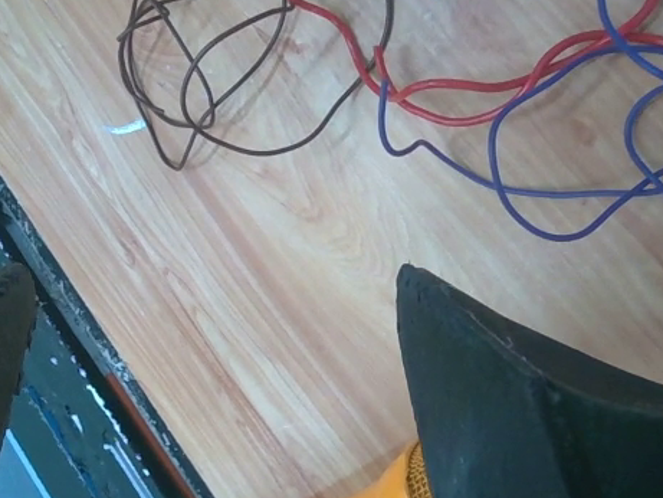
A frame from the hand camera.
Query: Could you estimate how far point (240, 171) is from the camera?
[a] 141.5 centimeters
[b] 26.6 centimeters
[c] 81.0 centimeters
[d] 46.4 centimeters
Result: b
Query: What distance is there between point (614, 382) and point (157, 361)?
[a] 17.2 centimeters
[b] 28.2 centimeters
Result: b
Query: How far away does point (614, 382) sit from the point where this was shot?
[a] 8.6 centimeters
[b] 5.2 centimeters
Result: a
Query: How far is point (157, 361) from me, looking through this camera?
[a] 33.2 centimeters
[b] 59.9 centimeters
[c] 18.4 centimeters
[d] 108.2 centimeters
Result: a
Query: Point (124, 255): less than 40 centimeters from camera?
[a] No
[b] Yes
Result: b
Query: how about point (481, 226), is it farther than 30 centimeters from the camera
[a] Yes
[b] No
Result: b
